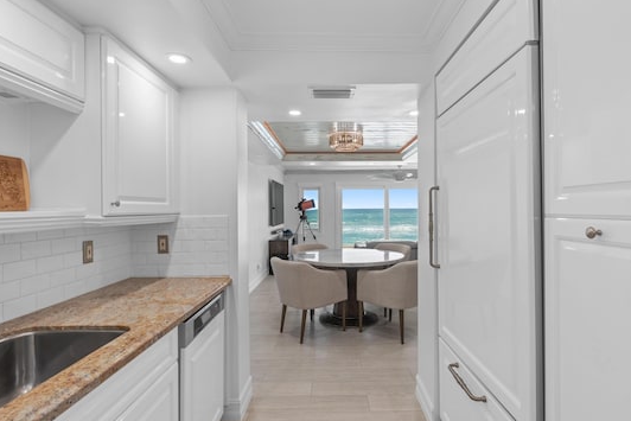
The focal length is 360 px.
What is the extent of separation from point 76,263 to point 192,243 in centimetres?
62

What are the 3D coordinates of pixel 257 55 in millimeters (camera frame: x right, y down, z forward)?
(-350, -961, 2238)

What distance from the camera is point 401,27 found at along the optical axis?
2031mm

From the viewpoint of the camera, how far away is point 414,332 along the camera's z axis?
3.89 meters

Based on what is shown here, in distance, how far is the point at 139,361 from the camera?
1299 millimetres

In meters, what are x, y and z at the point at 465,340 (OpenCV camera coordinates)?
(0.69, 0.60, 1.61)

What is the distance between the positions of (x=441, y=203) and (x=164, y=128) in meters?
1.66

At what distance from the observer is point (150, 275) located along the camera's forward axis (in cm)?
240

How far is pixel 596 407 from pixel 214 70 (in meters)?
2.21

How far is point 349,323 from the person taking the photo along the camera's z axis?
13.8 feet

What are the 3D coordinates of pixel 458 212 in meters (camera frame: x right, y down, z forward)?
(0.69, 0.01, 1.69)

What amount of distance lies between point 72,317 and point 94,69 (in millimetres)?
1075

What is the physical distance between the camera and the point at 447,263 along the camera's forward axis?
72.1 inches

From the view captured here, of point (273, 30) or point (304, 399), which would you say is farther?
point (304, 399)

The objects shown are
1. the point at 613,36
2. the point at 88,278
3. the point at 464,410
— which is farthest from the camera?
the point at 88,278

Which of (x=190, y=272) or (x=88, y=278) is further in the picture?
(x=190, y=272)

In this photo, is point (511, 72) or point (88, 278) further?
point (88, 278)

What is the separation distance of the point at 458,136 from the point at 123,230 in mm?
2038

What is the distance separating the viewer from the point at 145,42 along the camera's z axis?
177 cm

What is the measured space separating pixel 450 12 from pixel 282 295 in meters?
2.99

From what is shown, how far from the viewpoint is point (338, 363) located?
316 centimetres

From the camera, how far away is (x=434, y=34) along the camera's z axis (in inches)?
78.6

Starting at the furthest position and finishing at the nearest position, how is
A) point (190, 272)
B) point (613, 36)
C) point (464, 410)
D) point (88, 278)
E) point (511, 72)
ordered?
point (190, 272), point (88, 278), point (464, 410), point (511, 72), point (613, 36)
